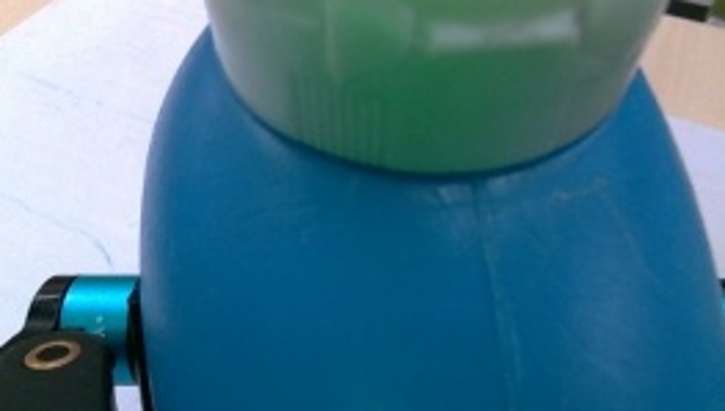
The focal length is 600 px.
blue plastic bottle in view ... yes
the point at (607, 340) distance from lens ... 6.6 centimetres
